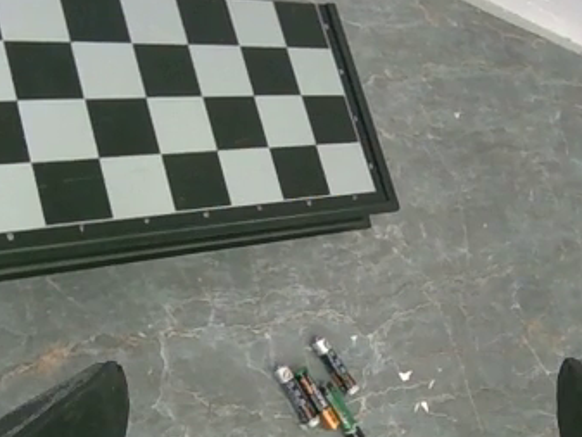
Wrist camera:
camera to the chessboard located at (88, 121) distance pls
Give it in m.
0.422 m
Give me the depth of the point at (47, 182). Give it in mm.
400 mm
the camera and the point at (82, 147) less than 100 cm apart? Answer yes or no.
yes
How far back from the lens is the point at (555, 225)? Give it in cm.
63.1 cm
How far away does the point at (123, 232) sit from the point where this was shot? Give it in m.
0.409 m
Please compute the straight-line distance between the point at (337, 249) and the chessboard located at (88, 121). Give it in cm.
18.5 cm
